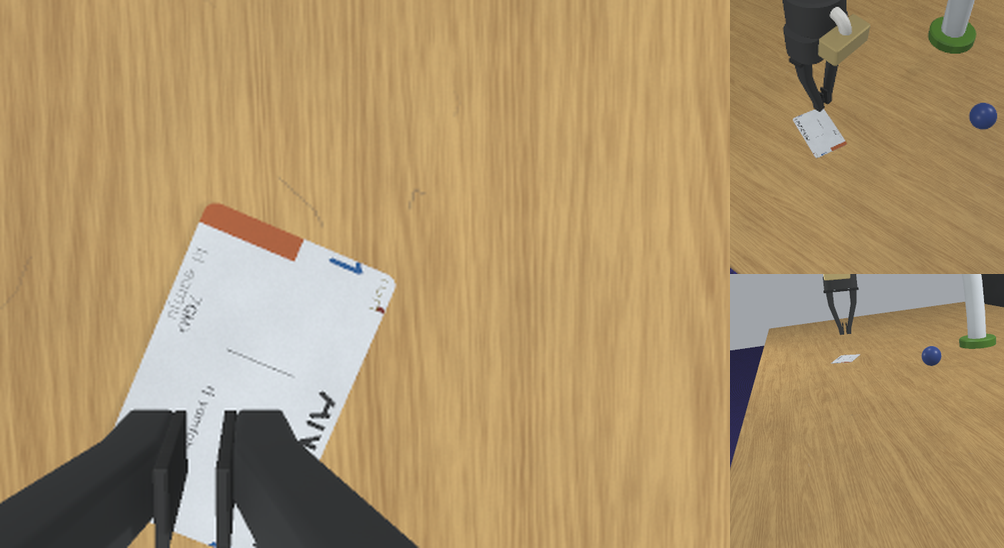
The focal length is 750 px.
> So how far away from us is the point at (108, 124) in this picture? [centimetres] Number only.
18.6
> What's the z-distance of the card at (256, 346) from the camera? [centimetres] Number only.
19.6
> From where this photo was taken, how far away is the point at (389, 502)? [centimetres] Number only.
20.7
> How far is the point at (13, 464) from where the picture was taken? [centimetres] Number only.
18.9
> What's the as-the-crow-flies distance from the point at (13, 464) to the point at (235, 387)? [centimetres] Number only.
6.3
